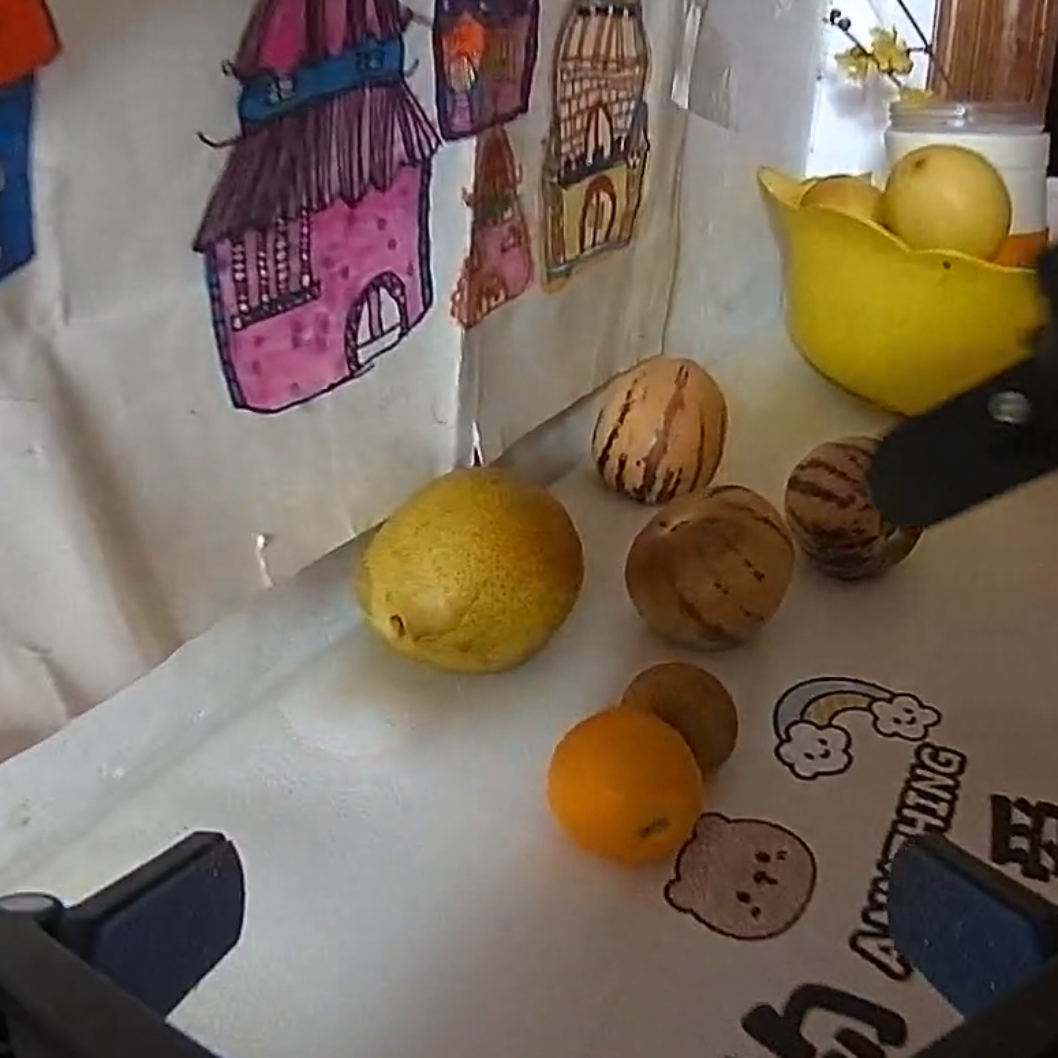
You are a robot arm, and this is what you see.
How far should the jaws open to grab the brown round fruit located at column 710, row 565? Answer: It measures about 4.8 centimetres.
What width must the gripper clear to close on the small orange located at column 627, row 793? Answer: 3.4 centimetres, roughly.
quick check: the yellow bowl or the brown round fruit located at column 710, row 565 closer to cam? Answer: The closer one is the brown round fruit.
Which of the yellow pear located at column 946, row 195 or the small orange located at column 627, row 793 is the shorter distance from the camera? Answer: The small orange is closer to the camera.
